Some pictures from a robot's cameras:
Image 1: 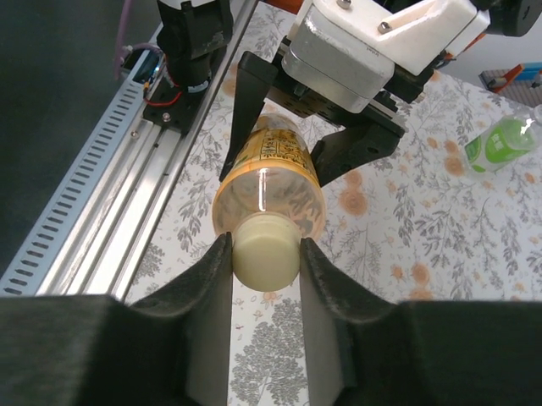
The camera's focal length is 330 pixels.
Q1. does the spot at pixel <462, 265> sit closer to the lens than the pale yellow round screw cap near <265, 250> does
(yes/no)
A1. No.

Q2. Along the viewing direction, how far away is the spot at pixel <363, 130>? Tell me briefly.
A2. I'd say 20.3 centimeters.

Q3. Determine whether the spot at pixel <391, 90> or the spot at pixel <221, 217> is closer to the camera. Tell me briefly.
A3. The spot at pixel <391, 90> is in front.

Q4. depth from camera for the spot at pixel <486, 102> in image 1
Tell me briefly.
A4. Roughly 68.0 centimeters.

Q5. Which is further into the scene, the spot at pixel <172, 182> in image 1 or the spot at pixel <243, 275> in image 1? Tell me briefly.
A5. The spot at pixel <172, 182> in image 1 lies farther out.

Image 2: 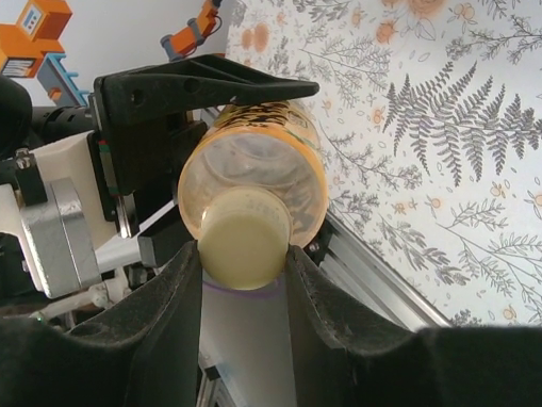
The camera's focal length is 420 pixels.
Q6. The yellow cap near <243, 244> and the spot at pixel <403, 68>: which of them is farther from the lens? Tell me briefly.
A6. The spot at pixel <403, 68> is further.

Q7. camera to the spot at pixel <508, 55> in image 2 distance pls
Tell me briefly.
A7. Roughly 31.8 centimeters from the viewpoint.

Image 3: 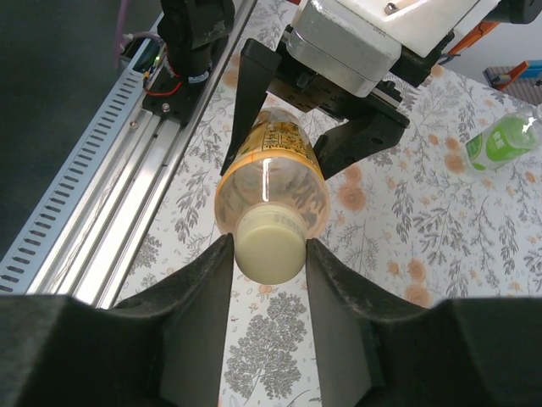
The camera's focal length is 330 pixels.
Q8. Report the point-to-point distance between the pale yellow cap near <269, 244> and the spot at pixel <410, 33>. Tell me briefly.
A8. Approximately 9.8 centimeters.

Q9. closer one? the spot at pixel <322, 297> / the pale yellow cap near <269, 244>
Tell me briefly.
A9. The spot at pixel <322, 297>.

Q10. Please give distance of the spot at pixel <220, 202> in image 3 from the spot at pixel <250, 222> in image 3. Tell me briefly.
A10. Best guess: 3.9 centimeters.

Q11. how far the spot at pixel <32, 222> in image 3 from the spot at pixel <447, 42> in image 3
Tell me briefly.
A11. Estimated: 45.1 centimeters.

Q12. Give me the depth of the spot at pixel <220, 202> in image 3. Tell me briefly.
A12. I'd say 17.1 centimeters.

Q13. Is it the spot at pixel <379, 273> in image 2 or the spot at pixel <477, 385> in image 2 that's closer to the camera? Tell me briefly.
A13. That's the spot at pixel <477, 385> in image 2.

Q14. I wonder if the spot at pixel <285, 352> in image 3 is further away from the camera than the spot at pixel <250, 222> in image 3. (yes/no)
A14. Yes.

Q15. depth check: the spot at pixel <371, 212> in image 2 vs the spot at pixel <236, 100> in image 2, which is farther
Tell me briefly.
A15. The spot at pixel <371, 212> in image 2, it's more distant.

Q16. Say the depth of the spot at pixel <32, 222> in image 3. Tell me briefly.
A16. Looks like 39.3 centimeters.

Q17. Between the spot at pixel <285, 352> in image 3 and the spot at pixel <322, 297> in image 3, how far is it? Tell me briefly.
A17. roughly 34.2 centimeters

